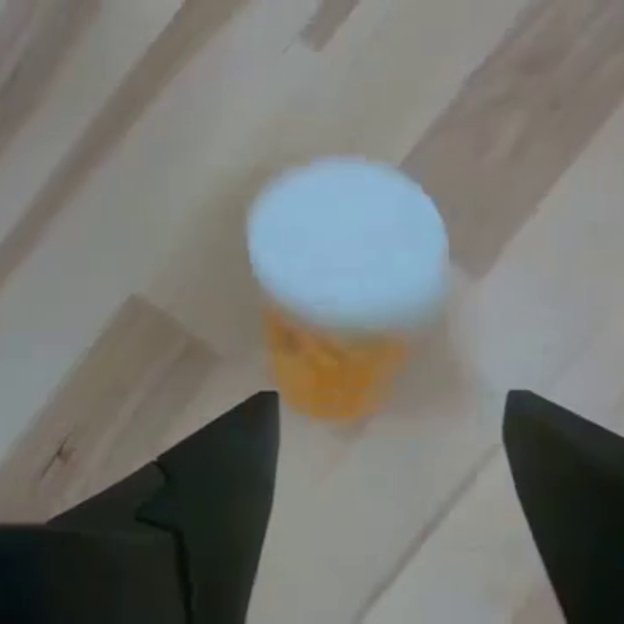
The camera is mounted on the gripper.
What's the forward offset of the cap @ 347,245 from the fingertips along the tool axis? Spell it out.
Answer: one inch
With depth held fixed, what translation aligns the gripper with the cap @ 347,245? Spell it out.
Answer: zero inches left and one inch up
